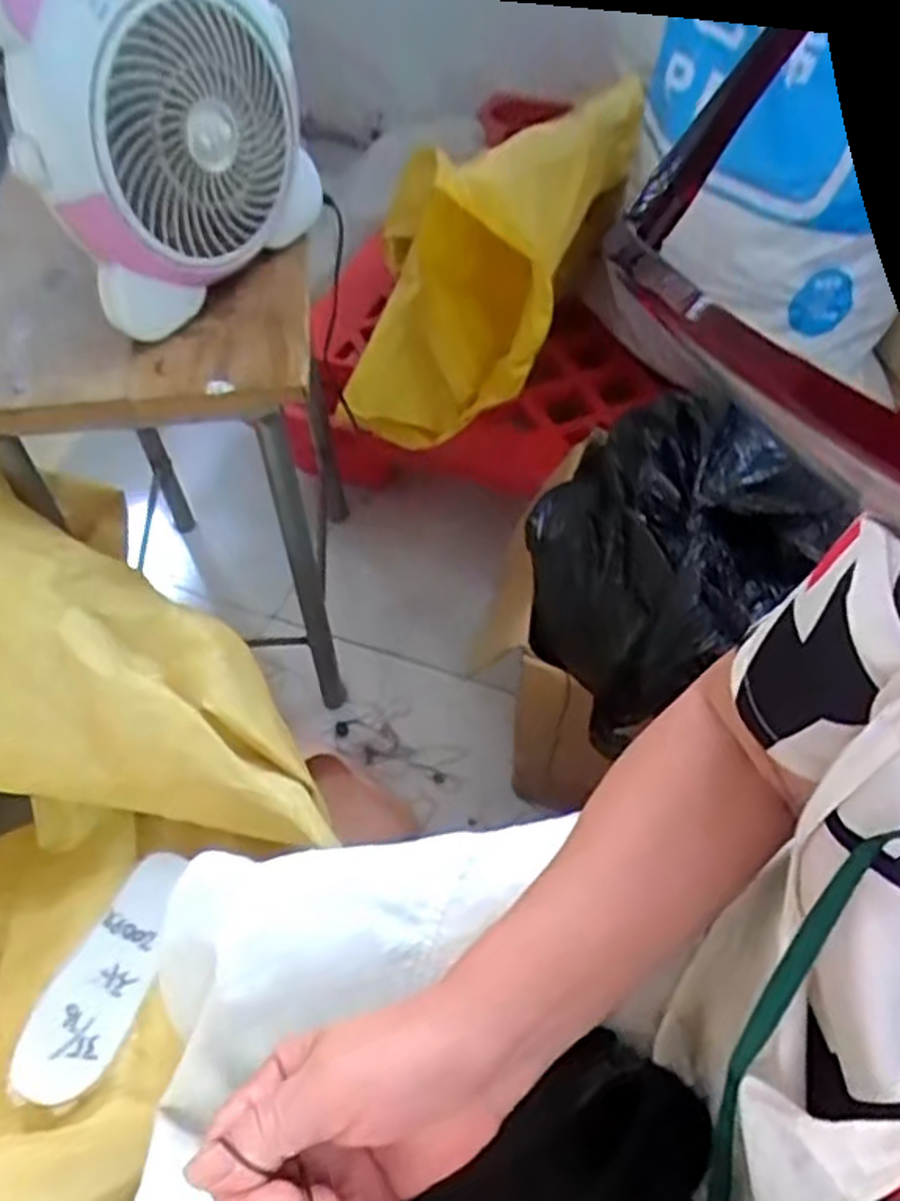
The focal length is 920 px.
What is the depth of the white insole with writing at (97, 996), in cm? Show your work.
Opposite edges: (178, 855), (32, 1105)
Actual span ≈ 22.7 cm
Apparent span = √((178 - 32)² + (1105 - 855)²) = 290 px
Depth = focal length · actual span / apparent span = 920 · 22.7 / 290 = 72.0 cm
